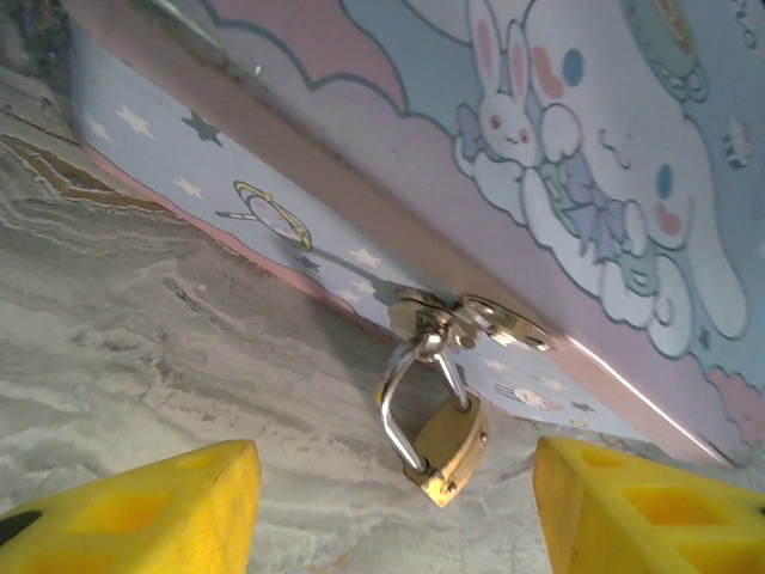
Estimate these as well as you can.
If you index the photo as a matrix with rows counted from the top, does the brass padlock sit in an earlier row than the hasp?

no

With y growing downward, would a filter keeping objects whose y is greater than the y of the brass padlock keep the hasp?

no

